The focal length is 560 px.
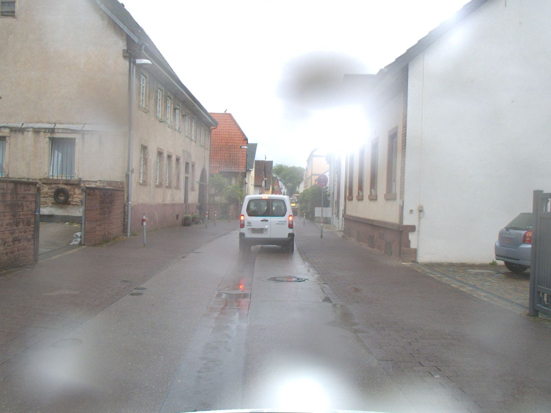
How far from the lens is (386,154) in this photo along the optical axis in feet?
59.6

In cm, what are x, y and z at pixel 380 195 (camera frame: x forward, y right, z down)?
(1870, 352, -36)

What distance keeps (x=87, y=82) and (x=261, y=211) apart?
29.2ft

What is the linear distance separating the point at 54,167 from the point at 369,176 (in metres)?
11.9

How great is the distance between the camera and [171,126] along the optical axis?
28311 millimetres

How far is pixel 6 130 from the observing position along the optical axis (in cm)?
2084

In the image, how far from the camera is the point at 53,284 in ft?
29.6

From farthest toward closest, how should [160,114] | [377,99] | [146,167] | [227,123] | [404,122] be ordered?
[227,123] > [160,114] > [146,167] > [377,99] > [404,122]

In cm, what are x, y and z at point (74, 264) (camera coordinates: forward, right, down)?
(1230, -447, 122)

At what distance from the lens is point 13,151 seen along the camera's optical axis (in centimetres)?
2079

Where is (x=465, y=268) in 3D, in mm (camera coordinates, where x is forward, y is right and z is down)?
(13906, 4712, 1457)

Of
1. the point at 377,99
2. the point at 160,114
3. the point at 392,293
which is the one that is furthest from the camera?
the point at 160,114

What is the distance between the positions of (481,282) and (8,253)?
30.3 ft

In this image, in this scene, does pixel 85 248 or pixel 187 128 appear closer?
pixel 85 248

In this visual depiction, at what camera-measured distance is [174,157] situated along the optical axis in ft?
94.3

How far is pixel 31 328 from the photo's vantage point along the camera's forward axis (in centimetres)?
610

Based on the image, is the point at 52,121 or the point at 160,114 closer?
the point at 52,121

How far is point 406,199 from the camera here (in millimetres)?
15153

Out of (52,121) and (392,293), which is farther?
(52,121)

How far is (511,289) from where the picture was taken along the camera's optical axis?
34.9 ft

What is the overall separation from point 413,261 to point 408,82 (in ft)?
15.1

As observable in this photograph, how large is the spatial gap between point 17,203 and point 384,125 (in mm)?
11987

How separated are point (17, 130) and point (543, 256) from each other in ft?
62.2
